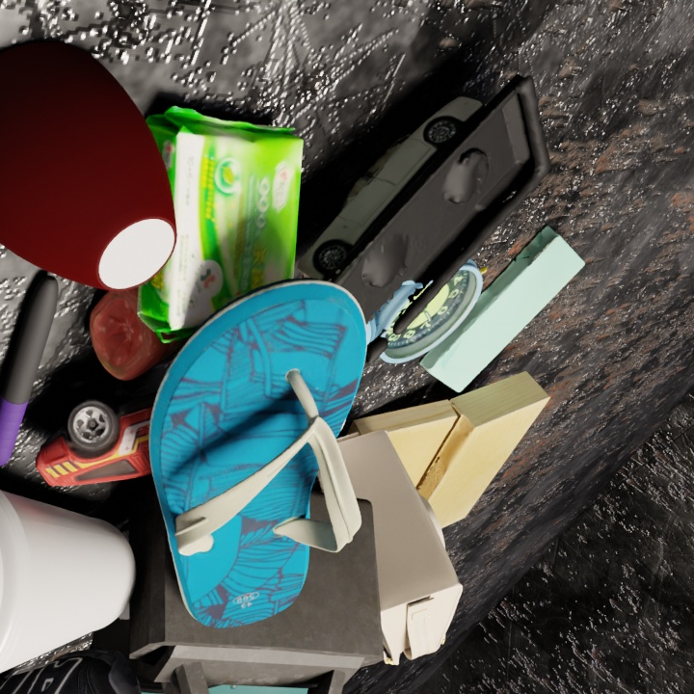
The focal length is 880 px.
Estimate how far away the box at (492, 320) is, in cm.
92.3
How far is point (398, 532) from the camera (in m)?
0.809
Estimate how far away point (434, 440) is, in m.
0.993
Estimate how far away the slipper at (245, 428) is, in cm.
50.7
